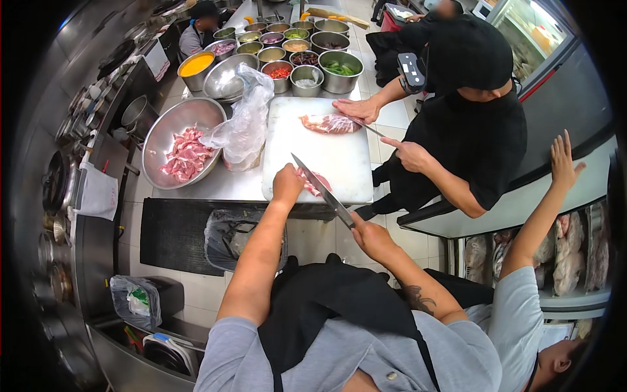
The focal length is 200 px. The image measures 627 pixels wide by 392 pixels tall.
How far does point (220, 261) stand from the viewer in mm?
896

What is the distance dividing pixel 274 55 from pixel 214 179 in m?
0.547

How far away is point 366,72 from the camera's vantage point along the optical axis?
77.92 inches

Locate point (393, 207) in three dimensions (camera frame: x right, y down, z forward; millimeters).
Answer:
(491, 50, 1193)

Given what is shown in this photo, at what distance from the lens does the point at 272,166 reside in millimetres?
606

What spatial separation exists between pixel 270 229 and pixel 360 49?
8.795 feet

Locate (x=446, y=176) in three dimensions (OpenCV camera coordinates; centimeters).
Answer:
(36.2, -6.5, 47.0)

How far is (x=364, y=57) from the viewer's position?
203.1 cm

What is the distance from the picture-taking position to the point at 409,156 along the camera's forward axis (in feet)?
1.742

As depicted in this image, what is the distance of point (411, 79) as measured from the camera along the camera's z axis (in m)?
0.352

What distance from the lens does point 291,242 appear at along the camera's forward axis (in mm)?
1424

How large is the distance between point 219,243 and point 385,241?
835mm

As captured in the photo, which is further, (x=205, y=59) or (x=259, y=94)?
(x=205, y=59)

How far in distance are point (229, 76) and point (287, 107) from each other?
0.293 m

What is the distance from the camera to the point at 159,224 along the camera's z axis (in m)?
1.246

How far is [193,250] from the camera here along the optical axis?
4.064ft

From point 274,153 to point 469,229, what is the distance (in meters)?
1.672

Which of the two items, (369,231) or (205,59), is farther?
(205,59)

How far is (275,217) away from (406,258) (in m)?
0.309

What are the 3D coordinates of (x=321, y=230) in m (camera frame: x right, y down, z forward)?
(0.043, 0.223, 1.430)
